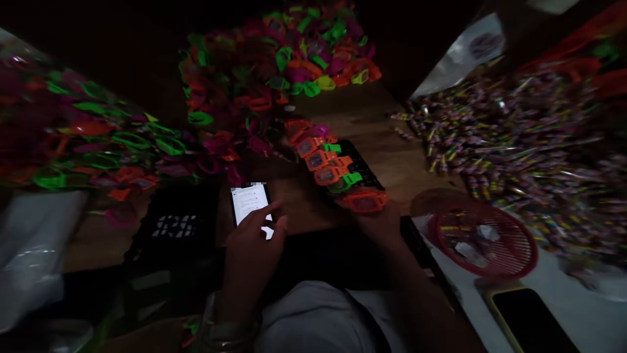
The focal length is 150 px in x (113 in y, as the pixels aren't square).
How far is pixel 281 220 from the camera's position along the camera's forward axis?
0.218m

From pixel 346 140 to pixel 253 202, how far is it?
0.274 metres

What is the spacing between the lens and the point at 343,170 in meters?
0.219

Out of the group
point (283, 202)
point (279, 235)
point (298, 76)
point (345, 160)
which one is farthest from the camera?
point (298, 76)

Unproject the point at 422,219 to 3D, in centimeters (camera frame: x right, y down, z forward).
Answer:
(21.8, 10.8, 29.5)

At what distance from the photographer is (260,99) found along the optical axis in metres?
0.399

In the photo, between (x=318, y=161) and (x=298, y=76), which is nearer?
(x=318, y=161)

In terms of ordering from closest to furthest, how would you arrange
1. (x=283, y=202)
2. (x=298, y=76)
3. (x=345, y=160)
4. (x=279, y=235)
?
(x=279, y=235)
(x=345, y=160)
(x=283, y=202)
(x=298, y=76)

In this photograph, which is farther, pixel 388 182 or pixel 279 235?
pixel 388 182

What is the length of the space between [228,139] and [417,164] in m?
0.421

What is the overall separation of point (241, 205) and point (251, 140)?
0.584 feet

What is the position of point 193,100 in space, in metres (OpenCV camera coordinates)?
(-0.286, -0.254, 0.383)

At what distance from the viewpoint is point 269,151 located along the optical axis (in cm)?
34.5

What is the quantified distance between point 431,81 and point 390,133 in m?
0.151

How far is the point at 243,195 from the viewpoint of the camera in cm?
31.1

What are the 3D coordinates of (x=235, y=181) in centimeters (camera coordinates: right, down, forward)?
(-14.7, 1.0, 30.9)

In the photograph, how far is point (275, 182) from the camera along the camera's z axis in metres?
0.326

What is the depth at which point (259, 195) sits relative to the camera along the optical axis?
1.011 feet

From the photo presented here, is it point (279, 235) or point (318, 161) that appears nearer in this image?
point (279, 235)

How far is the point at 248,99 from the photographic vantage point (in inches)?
15.43

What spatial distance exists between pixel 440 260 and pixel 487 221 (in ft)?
0.459

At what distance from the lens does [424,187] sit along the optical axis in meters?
0.306

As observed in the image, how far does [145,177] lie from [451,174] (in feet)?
2.129
